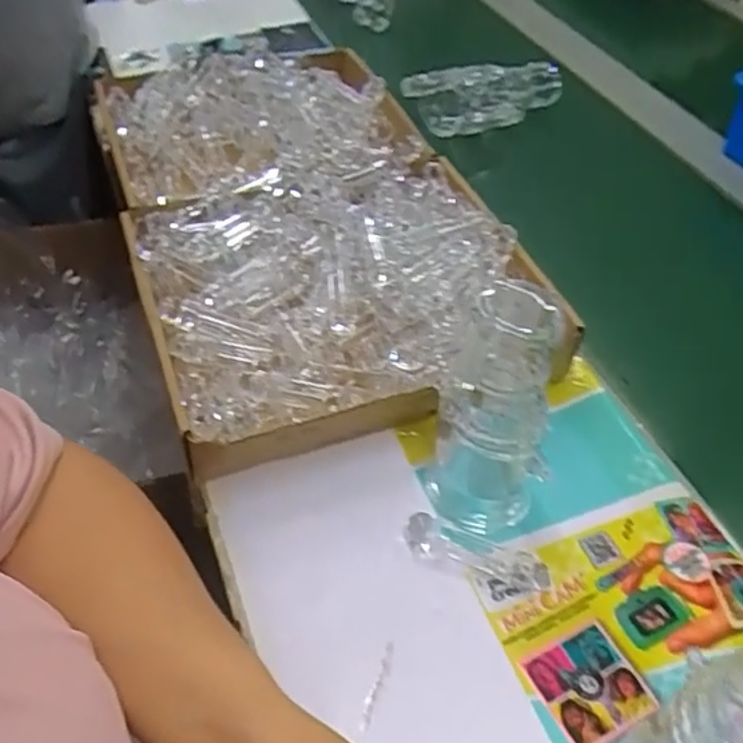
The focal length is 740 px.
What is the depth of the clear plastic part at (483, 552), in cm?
48.9
